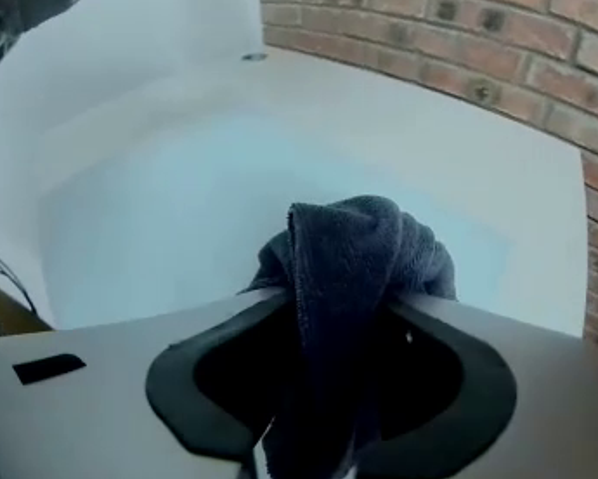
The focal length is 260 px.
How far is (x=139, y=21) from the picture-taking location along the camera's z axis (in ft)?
1.311

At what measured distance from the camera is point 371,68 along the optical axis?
0.443 m

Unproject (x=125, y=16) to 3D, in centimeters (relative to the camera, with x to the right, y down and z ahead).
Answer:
(-39.5, -43.5, 37.5)

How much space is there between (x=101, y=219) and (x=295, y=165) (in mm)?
231

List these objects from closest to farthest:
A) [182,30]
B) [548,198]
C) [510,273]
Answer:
[510,273] → [548,198] → [182,30]

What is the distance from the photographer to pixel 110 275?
0.747ft

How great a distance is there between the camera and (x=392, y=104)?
0.364 m

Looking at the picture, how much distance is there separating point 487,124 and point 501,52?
0.119 meters

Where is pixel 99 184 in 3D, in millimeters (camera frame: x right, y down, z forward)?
(-260, -54, 299)

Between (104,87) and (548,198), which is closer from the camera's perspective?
(548,198)

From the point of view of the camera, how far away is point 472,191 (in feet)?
0.817

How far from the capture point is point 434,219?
235 mm

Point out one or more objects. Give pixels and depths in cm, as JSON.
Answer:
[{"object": "dark cloth", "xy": [354, 238], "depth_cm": 9.6}]

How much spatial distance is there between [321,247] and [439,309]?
4.6cm

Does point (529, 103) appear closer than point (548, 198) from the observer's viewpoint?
No

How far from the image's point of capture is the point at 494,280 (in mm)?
194

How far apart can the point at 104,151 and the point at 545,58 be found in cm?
68.5

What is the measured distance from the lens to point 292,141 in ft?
1.058
